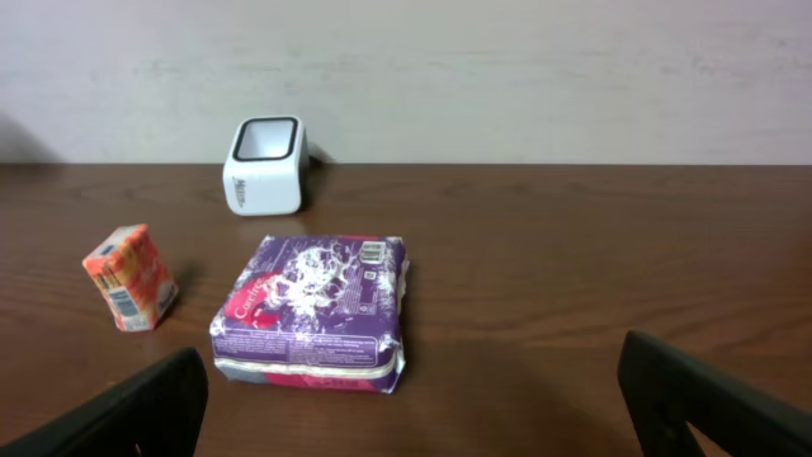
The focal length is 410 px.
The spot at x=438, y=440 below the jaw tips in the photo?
yes

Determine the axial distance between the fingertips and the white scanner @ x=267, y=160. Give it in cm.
38.1cm

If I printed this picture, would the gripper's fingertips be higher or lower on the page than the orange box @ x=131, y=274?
lower

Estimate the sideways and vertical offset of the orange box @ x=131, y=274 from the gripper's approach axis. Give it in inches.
left by 8.2in and down by 3.6in

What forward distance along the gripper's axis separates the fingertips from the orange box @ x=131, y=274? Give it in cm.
19.5cm

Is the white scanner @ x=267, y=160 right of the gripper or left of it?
left

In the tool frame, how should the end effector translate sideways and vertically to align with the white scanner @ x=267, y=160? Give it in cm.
left by 15.6cm and down by 5.4cm

